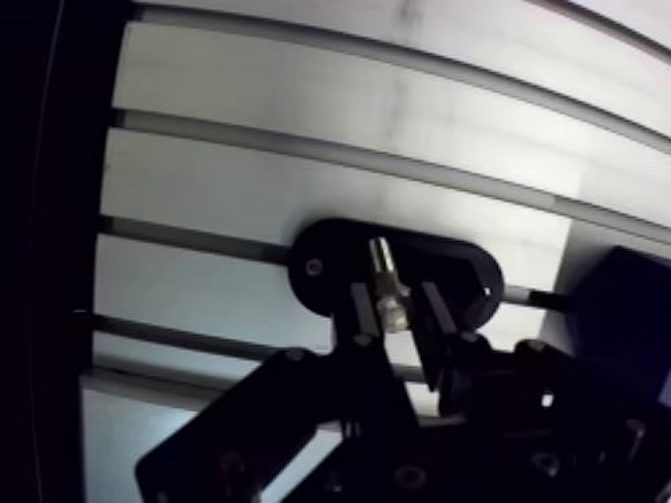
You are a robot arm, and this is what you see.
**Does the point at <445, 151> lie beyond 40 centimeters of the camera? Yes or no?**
No.

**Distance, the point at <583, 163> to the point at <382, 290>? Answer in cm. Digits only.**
13.7

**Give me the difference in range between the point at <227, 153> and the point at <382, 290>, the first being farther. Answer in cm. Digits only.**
3.7

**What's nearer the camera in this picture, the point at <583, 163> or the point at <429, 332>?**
point at <429, 332>

